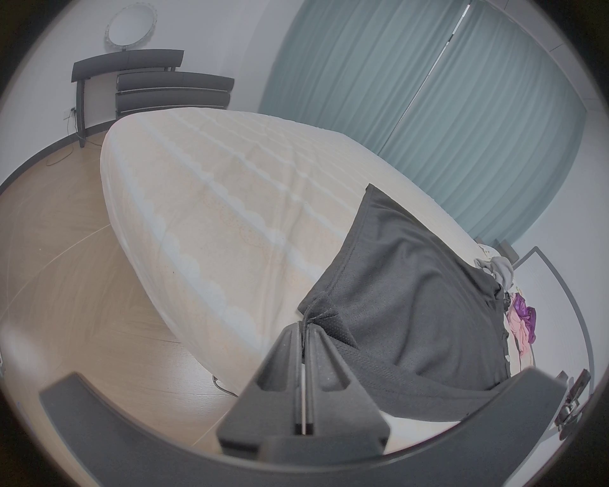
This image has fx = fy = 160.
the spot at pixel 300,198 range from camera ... 22.1 cm
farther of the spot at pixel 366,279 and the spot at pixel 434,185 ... The spot at pixel 434,185
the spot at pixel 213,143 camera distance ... 23.3 cm
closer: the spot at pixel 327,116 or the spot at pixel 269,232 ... The spot at pixel 269,232
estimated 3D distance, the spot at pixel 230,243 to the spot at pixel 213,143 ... 21.7 cm
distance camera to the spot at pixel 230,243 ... 13.5 cm
